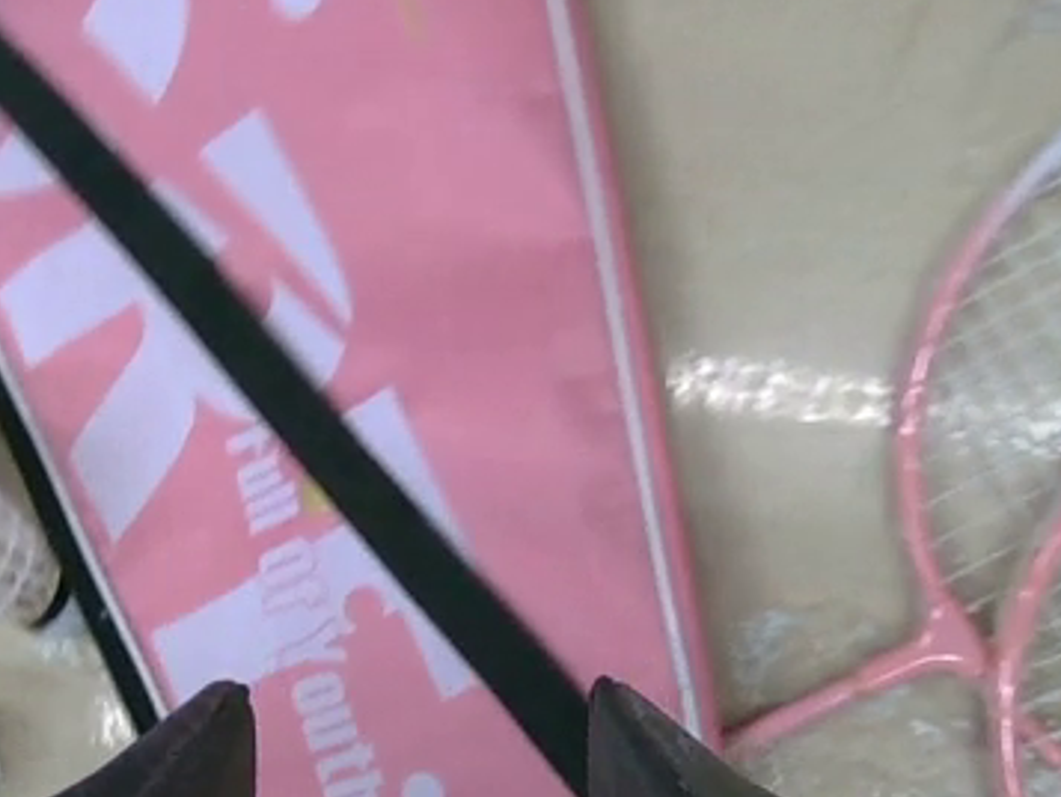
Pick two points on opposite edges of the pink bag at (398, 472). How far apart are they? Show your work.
Physical size ≈ 17.3 cm
Endpoints: (97, 591), (653, 372)
Size in the image = √((653 − 97)² + (591 − 372)²) = 598 px
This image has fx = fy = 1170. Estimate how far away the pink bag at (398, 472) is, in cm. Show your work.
Distance from the camera = focal length × physical size / size in the image = 1170 × 17.3 / 598 = 33.8 cm
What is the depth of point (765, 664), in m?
0.31
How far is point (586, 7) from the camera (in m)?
0.32
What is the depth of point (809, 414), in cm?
30.7
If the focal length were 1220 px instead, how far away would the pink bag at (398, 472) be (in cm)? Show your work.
Distance from the camera = focal length × physical size / size in the image = 1220 × 17.3 / 598 = 35.3 cm
